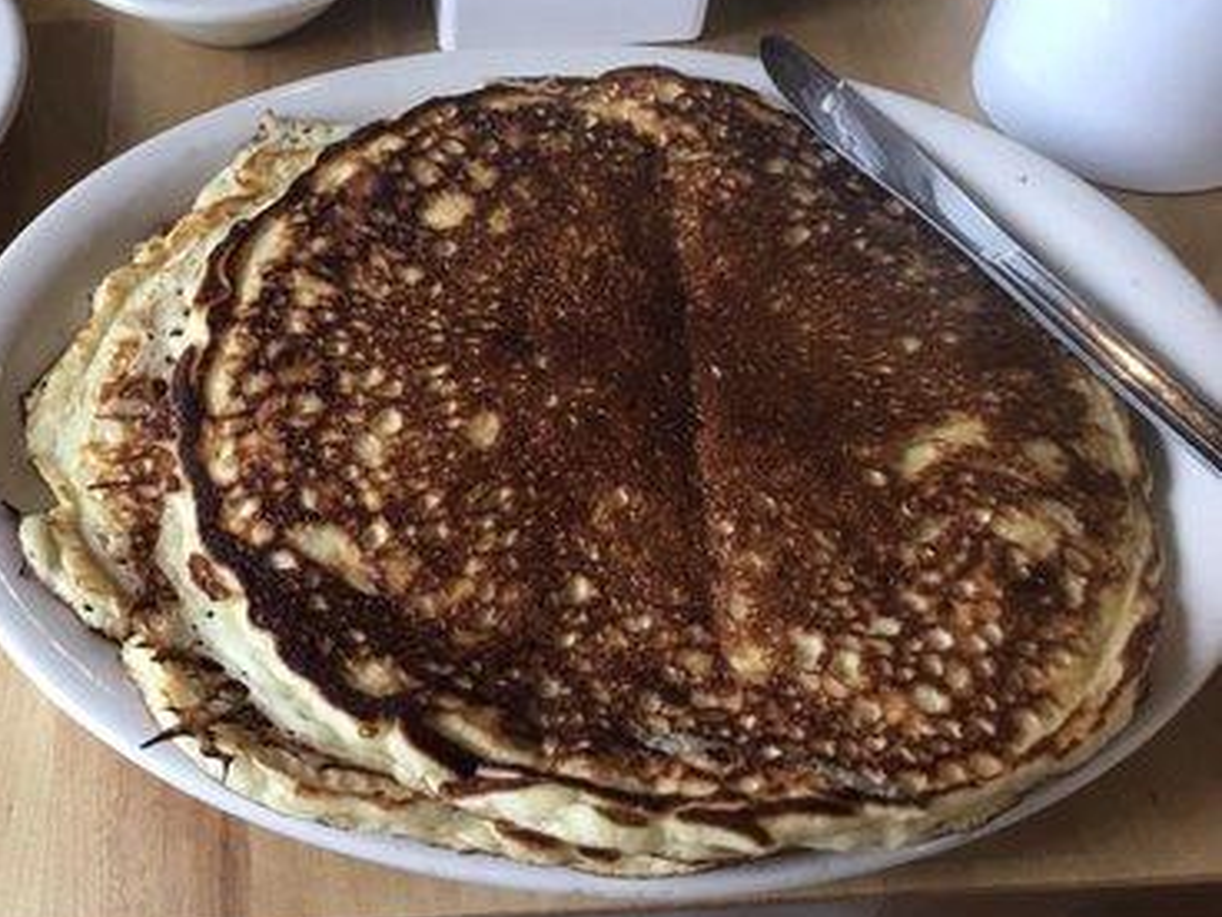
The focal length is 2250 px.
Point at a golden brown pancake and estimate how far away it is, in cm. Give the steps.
Location: (596, 490)
Opposite edges: (38, 400), (1153, 579)
Span in pixels = sqrt((1153 - 38)^2 + (579 - 400)^2) = 1129 px
Actual span ≈ 25.4 cm
Depth = focal length * actual span / span in pixels = 2250 * 25.4 / 1129 = 50.6 cm
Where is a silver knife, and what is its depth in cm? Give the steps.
Location: (991, 247)
Opposite edges: (762, 44), (1220, 450)
Span in pixels = sqrt((1220 - 762)^2 + (450 - 44)^2) = 612 px
Actual span ≈ 14.9 cm
Depth = focal length * actual span / span in pixels = 2250 * 14.9 / 612 = 54.8 cm
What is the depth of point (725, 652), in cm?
48.7
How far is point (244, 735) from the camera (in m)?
0.48
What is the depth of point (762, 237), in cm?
54.9
